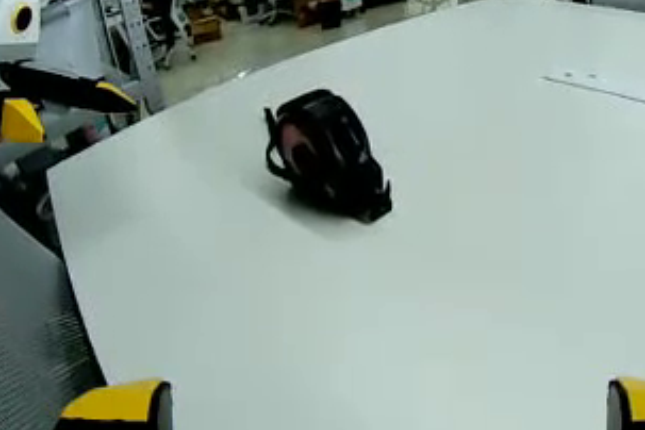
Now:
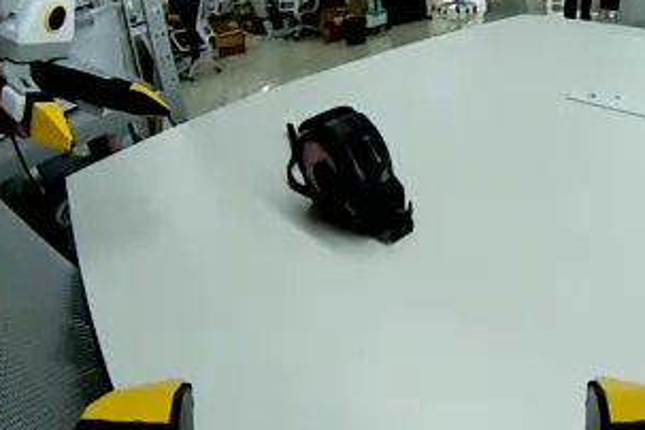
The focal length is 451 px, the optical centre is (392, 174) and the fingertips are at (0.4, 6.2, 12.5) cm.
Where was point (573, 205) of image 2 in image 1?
[552, 183]
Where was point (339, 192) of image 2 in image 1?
[318, 174]
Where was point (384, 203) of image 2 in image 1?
[363, 184]
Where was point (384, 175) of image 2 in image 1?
[362, 156]
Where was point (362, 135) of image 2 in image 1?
[340, 117]
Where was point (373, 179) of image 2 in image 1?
[352, 161]
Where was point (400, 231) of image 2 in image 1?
[379, 211]
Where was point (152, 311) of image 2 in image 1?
[138, 300]
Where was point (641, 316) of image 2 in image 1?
[626, 295]
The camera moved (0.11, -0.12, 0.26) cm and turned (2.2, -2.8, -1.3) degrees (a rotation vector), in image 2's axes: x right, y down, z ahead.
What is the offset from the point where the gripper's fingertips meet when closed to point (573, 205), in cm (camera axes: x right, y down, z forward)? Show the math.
Match in image 1: (552, 183)
Lens distortion: small
With the camera's turn undone = (552, 183) rotated by (-2.2, 2.8, 1.3) degrees = (577, 205)
Shift in x = 577 - 573 = 4 px, too small to triangulate
Depth: about 33.8 cm
Right of the camera: about 14.4 cm
Down from the camera: about 2.5 cm
Offset = (right, down, depth) - fingertips = (14.4, 2.5, 33.8) - (0.4, 6.2, 12.5) = (14.0, -3.7, 21.3) cm
If I closed now, would that point be between the fingertips? no
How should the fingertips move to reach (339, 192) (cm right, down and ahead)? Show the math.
Match in image 1: (318, 174)
Lens distortion: small
With the camera's turn undone = (318, 174) rotated by (-2.2, 2.8, 1.3) degrees = (340, 190)
Shift in y = 190 - 192 = -2 px, too small to triangulate
Depth: about 33.4 cm
Right of the camera = (x - centre x) * depth / focal length = (339 - 392) * 33.4 / 451 = -3.9 cm
Down from the camera = (y - centre y) * depth / focal length = (192 - 174) * 33.4 / 451 = 1.3 cm
Offset = (right, down, depth) - fingertips = (-3.9, 1.3, 33.4) - (0.4, 6.2, 12.5) = (-4.3, -4.9, 20.9) cm
If I closed now, would that point be between the fingertips? no
